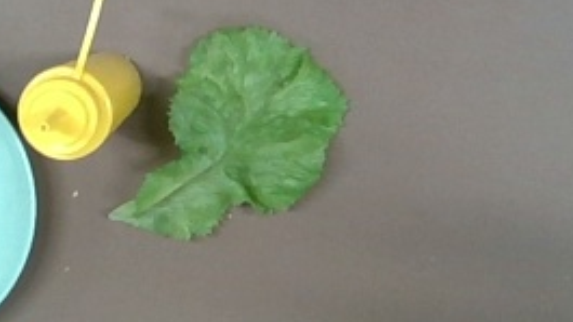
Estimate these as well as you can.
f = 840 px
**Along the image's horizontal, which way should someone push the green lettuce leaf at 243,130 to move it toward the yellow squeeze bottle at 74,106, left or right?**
left

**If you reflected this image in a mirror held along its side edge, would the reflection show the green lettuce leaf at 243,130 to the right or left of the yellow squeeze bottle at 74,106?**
left

